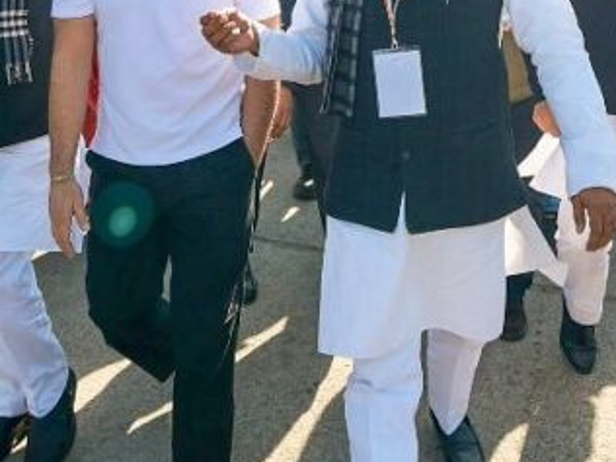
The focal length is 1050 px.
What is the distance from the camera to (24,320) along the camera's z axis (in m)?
3.57

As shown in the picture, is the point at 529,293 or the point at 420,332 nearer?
the point at 420,332

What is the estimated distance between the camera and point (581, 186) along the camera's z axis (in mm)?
2595

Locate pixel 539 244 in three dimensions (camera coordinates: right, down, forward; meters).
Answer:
(0.67, 0.04, 3.01)

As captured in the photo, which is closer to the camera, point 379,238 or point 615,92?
point 379,238

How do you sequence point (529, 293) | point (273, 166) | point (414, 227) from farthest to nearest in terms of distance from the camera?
point (273, 166), point (529, 293), point (414, 227)

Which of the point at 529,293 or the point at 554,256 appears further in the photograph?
the point at 529,293

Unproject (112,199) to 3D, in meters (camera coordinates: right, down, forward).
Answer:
(-0.57, -0.09, 3.07)

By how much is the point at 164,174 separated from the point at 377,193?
68cm

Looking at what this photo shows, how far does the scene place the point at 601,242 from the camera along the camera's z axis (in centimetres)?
259

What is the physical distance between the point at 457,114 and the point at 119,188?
103cm

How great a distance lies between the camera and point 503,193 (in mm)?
2724

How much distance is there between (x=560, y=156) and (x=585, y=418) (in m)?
0.94

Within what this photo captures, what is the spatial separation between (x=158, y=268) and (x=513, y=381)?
5.25ft

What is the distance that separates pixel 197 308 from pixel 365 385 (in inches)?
24.0

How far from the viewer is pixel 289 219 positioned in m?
6.10

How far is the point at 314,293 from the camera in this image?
199 inches

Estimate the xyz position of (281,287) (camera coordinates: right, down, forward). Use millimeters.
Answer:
(-123, 265, 5121)

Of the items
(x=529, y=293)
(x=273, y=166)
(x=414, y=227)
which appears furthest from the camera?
(x=273, y=166)

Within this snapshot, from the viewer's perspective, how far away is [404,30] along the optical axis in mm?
2628

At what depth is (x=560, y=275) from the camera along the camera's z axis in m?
3.19

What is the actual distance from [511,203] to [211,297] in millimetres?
913

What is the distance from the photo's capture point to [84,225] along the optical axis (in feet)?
10.3
